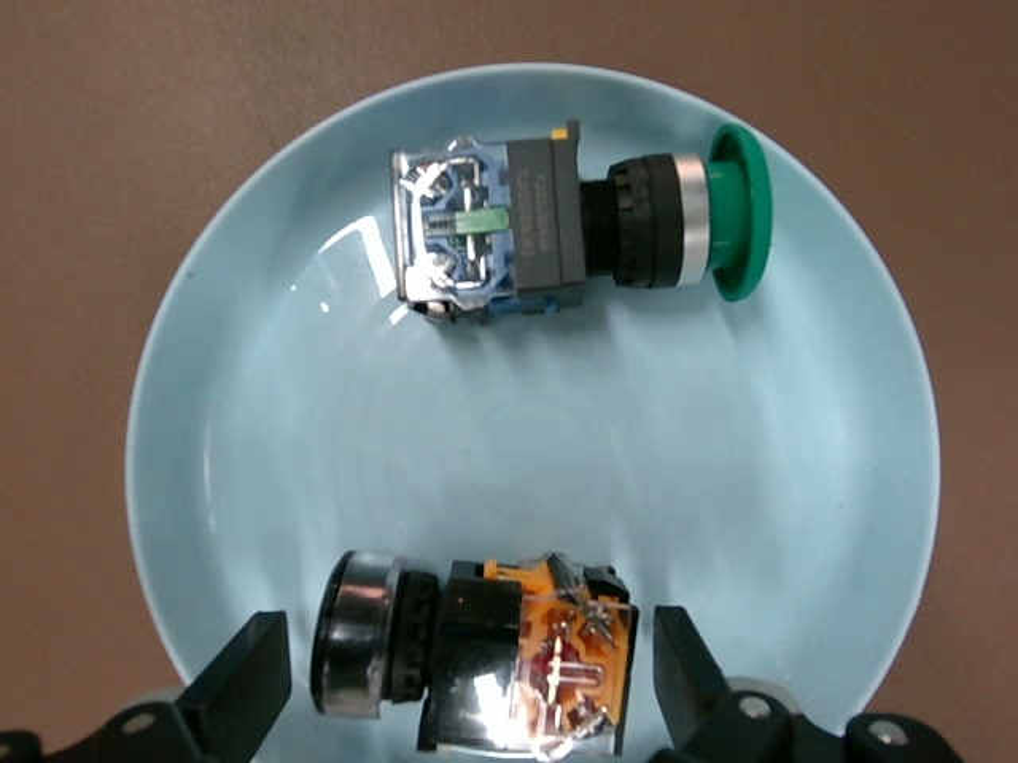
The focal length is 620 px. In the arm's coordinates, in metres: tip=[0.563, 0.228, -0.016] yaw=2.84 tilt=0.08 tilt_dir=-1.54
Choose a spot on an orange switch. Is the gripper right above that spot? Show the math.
Orange switch: at (477, 652)
Spot straight below the gripper: (475, 621)
Error right in the picture ~ 0.004 m
Error up in the picture ~ 0.008 m, after correcting for the viewing angle (in raw pixels, the point is below the landing spot)
Picture right, in the arm's axes = (cos(yaw), sin(yaw)) = (cos(2.84), sin(2.84)) = (-0.955, 0.297)
Picture up, in the arm's axes = (-sin(yaw), cos(yaw)) = (-0.297, -0.955)
Move = error right * picture right + error up * picture up = 0.004 * (-0.955, 0.297) + 0.008 * (-0.297, -0.955) = (-0.006, -0.006) m
Target = tip + move = (0.563, 0.228) + (-0.006, -0.006) = (0.557, 0.222) m
Distance to move = sqrt((-0.006)**2 + (-0.006)**2) = 0.008 m
Lined up (within 0.02 m)? 0.008 < 0.02, so yes
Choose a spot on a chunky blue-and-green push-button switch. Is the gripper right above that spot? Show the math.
Chunky blue-and-green push-button switch: at (555, 223)
Spot straight below the gripper: (475, 621)
Error right in the picture ~ 0.022 m
Error up in the picture ~ 0.097 m
Picture right, in the arm's axes = (cos(yaw), sin(yaw)) = (cos(2.84), sin(2.84)) = (-0.955, 0.297)
Picture up, in the arm's axes = (-sin(yaw), cos(yaw)) = (-0.297, -0.955)
Move = error right * picture right + error up * picture up = 0.022 * (-0.955, 0.297) + 0.097 * (-0.297, -0.955) = (-0.050, -0.086) m
Target = tip + move = (0.563, 0.228) + (-0.050, -0.086) = (0.513, 0.142) m
Distance to move = sqrt((-0.050)**2 + (-0.086)**2) = 0.099 m
Lined up (within 0.02 m)? 0.099 >= 0.02, so no
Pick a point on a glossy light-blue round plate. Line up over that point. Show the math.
Glossy light-blue round plate: at (794, 477)
Spot straight below the gripper: (475, 621)
Error right in the picture ~ 0.082 m
Error up in the picture ~ 0.038 m
Picture right, in the arm's axes = (cos(yaw), sin(yaw)) = (cos(2.84), sin(2.84)) = (-0.955, 0.297)
Picture up, in the arm's axes = (-sin(yaw), cos(yaw)) = (-0.297, -0.955)
Move = error right * picture right + error up * picture up = 0.082 * (-0.955, 0.297) + 0.038 * (-0.297, -0.955) = (-0.090, -0.012) m
Target = tip + move = (0.563, 0.228) + (-0.090, -0.012) = (0.473, 0.216) m
Distance to move = sqrt((-0.090)**2 + (-0.012)**2) = 0.091 m
Lined up before moving (within 0.02 m)? 0.091 >= 0.02, so no
